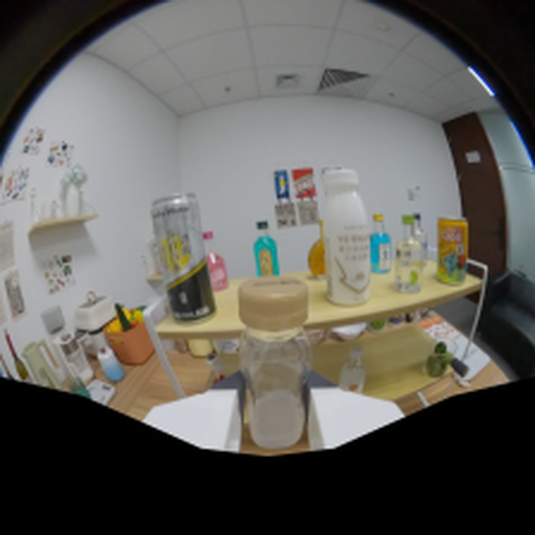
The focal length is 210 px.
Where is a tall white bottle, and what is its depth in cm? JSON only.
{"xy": [347, 249], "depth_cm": 20.1}
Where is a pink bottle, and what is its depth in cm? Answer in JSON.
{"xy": [216, 266], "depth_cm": 32.5}
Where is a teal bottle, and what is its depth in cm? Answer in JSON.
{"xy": [266, 254], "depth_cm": 31.3}
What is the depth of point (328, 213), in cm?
20.6
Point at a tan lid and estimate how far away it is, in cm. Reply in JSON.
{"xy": [273, 302], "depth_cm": 8.7}
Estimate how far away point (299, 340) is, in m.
0.10
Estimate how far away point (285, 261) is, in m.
2.08
